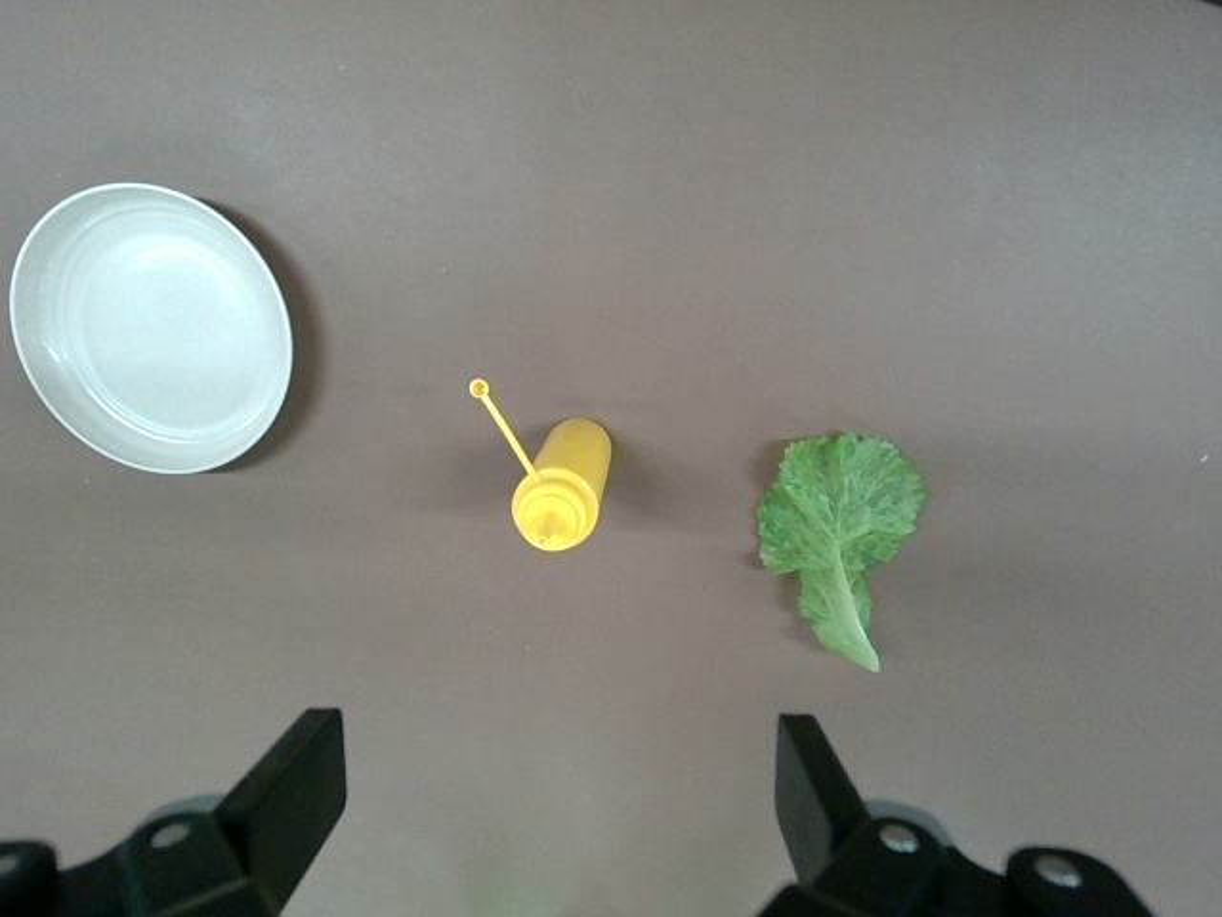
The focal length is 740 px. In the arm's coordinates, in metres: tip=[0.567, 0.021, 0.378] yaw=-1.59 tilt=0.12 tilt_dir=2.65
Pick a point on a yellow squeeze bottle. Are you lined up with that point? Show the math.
Yellow squeeze bottle: pixel (558, 497)
Spot straight below the gripper: (625, 426)
Offset right in the picture ≈ -0.031 m
Offset up in the picture ≈ -0.012 m
Picture right, in the arm's axes = (cos(yaw), sin(yaw)) = (cos(-1.59), sin(-1.59)) = (-0.019, -1.000)
Picture up, in the arm's axes = (-sin(yaw), cos(yaw)) = (1.000, -0.019)
Move = offset right × picture right + offset up × picture up = -0.031 × (-0.019, -1.000) + (-0.012) × (1.000, -0.019) = (-0.011, 0.031) m
Goal = tip + move = (0.567, 0.021) + (-0.011, 0.031) = (0.556, 0.052) m
Distance to move = √((-0.011)² + 0.031²) = 0.033 m
Lined up (within 0.02 m)? 0.033 ≥ 0.02, so no
